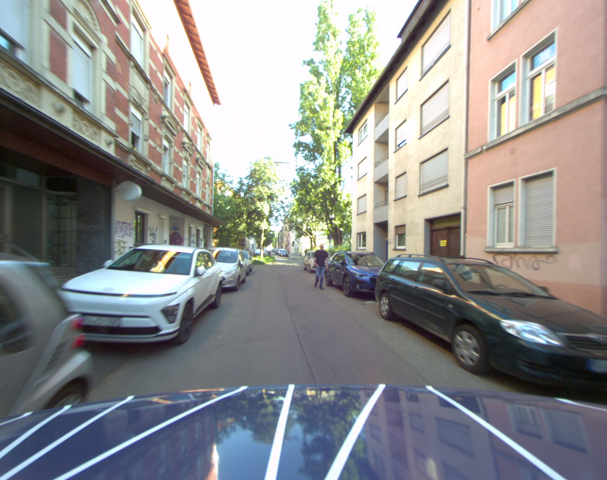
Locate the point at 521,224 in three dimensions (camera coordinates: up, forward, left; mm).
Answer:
(387, 7589, -5909)

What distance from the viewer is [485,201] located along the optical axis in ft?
29.1

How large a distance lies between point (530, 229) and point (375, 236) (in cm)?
1096

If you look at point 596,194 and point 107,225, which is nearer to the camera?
point 596,194

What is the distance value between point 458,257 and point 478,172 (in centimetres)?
328

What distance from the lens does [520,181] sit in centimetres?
765

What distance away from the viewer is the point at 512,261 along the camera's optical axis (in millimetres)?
7784

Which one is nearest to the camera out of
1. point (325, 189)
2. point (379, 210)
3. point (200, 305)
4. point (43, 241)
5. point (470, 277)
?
point (470, 277)

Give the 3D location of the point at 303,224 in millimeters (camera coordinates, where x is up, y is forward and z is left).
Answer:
(2800, 50046, 168)

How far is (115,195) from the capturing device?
24.5 ft

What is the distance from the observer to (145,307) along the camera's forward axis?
359 centimetres

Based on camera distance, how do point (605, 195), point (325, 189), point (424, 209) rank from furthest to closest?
point (325, 189), point (424, 209), point (605, 195)

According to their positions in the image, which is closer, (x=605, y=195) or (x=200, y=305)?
(x=200, y=305)

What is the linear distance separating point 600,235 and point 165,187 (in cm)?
1464

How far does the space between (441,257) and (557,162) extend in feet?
18.4

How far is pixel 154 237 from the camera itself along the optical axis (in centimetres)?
1142

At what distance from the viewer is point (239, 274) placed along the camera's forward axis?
9.90m

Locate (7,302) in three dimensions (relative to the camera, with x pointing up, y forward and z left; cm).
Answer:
(-40, 160, 189)

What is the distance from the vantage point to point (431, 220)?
12.0 meters

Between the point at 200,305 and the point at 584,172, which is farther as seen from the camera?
the point at 584,172

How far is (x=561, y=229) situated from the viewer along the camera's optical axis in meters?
6.58

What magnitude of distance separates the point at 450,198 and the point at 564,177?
4218 mm

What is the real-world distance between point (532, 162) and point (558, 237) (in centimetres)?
207
